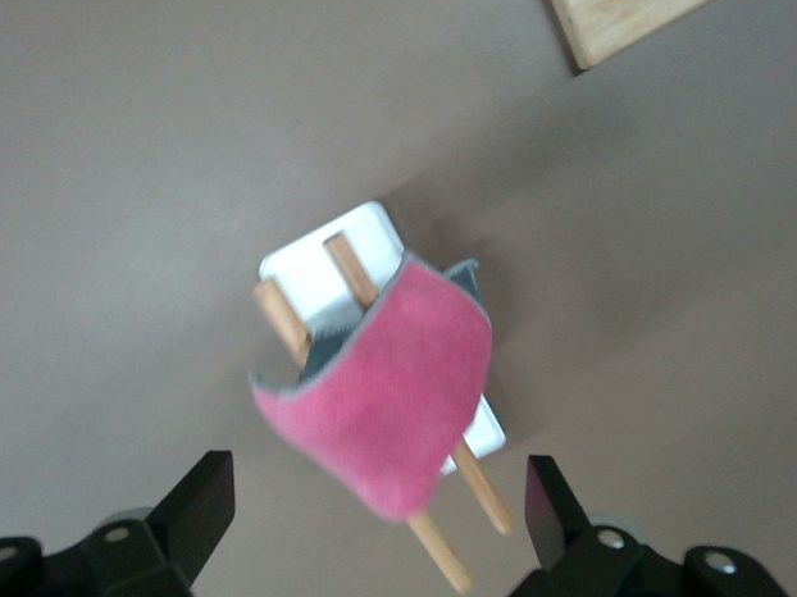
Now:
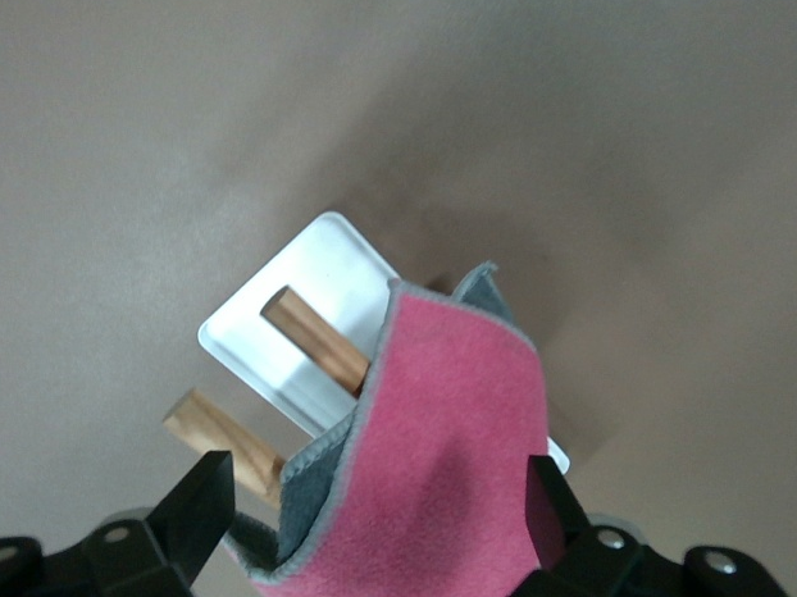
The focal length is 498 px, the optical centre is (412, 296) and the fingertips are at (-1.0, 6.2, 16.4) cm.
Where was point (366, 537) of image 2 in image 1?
[354, 385]
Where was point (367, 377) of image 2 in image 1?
[375, 301]
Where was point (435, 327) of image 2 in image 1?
[426, 286]
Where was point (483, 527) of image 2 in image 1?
[424, 409]
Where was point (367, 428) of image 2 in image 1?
[369, 327]
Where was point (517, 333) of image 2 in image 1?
[480, 309]
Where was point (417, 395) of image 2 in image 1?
[404, 319]
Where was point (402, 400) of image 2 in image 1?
[394, 319]
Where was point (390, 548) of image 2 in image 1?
[366, 398]
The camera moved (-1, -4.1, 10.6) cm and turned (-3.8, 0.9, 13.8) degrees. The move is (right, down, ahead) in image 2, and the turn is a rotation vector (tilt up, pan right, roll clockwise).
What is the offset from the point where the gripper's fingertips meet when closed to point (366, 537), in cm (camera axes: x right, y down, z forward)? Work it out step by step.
Same point in image 1: (354, 385)
Lens distortion: small
Without the rotation = (354, 385) rotated by (3.8, -0.9, -13.8) degrees = (366, 364)
Parallax in y = 364 - 537 = -173 px
Pixels from centre = 364 - 296 = 68 px
Depth = (focal length * move down - pixels from centre * move ahead) / parallax = (498 * (-4.1) - 68 * 10.6) / (-173) = (-2041.8 - 720.8) / (-173) = -2762.6 / (-173) = 16.0 cm
Right of the camera = (x - centre x) * depth / focal length = (366 - 412) * 16.0 / 498 = -1.5 cm
Down from the camera = (y - centre y) * depth / focal length = (537 - 296) * 16.0 / 498 = 7.7 cm
From the fingertips = (right, down, depth) - fingertips = (-1.5, 7.7, 16.0) - (-1.0, 6.2, 16.4) = (-0.5, 1.5, -0.4) cm
Between the fingers? maybe
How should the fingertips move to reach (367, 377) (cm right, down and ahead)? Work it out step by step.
Same point in image 1: (375, 301)
Lens distortion: small
Without the rotation = (375, 301) rotated by (3.8, -0.9, -13.8) degrees = (365, 278)
Parallax in y = 278 - 377 = -99 px
Pixels from centre = 278 - 296 = -18 px
Depth = (focal length * move down - pixels from centre * move ahead) / parallax = (498 * (-4.1) - (-18) * 10.6) / (-99) = (-2041.8 - (-190.8)) / (-99) = -1851 / (-99) = 18.7 cm
Right of the camera = (x - centre x) * depth / focal length = (367 - 412) * 18.7 / 498 = -1.7 cm
Down from the camera = (y - centre y) * depth / focal length = (377 - 296) * 18.7 / 498 = 3.0 cm
From the fingertips = (right, down, depth) - fingertips = (-1.7, 3.0, 18.7) - (-1.0, 6.2, 16.4) = (-0.7, -3.2, 2.3) cm
Between the fingers? no
